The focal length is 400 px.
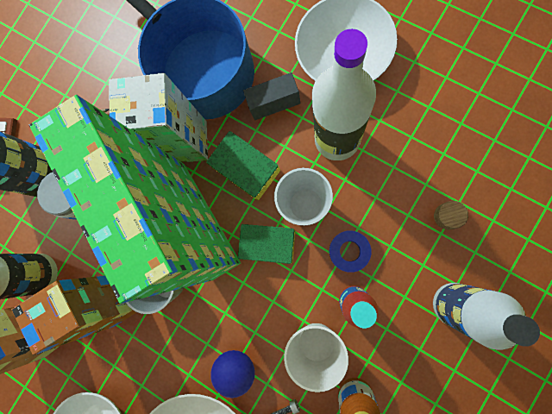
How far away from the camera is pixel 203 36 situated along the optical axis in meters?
0.70

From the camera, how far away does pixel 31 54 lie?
0.74 metres

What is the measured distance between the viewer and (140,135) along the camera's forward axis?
0.52 meters

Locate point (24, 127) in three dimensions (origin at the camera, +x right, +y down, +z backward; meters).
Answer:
(-0.462, -0.147, -0.727)

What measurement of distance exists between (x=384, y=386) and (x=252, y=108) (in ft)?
1.57

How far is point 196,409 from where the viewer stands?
0.63m

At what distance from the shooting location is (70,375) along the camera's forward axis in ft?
2.18

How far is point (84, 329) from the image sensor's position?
1.682ft

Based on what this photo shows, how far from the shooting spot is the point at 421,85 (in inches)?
25.73

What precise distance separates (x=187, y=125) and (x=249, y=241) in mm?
200

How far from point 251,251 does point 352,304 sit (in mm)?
188

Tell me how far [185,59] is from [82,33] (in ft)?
0.69

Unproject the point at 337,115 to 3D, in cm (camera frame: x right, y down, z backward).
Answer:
(7.2, -10.7, -45.9)

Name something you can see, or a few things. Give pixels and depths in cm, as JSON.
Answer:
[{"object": "box", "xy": [272, 96], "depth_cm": 62.6}, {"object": "cylinder", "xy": [451, 215], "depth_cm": 59.5}, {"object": "bottle", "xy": [358, 307], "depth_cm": 48.1}]

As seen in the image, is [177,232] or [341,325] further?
[341,325]

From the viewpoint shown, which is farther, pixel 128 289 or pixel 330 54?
pixel 330 54

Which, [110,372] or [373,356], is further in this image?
[110,372]

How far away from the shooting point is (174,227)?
16.95 inches
